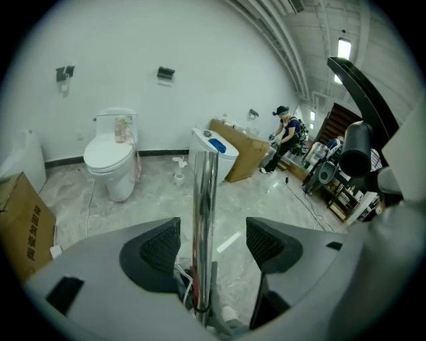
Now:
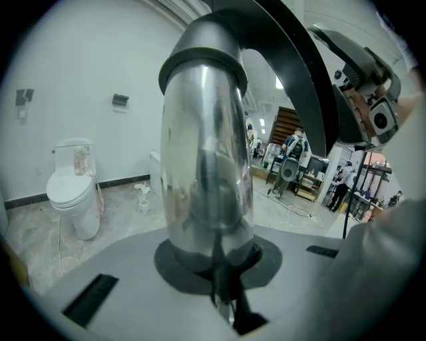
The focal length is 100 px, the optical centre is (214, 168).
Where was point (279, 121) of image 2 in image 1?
[331, 119]
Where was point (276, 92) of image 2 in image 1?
[333, 85]
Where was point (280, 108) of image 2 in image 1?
[335, 104]
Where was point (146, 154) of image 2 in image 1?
[188, 129]
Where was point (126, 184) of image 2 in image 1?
[165, 156]
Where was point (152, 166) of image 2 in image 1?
[193, 142]
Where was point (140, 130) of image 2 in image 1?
[184, 104]
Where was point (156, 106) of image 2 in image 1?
[205, 81]
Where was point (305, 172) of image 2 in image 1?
[345, 186]
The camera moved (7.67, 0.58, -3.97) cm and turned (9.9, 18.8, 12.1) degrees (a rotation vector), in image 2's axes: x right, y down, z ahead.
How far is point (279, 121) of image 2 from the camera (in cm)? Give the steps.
In image 1: (331, 119)
Lens distortion: too large to triangulate
Estimated depth ≈ 352.0 cm
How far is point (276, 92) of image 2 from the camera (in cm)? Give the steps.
In image 1: (333, 85)
Lens distortion: too large to triangulate
Estimated depth ≈ 228.9 cm
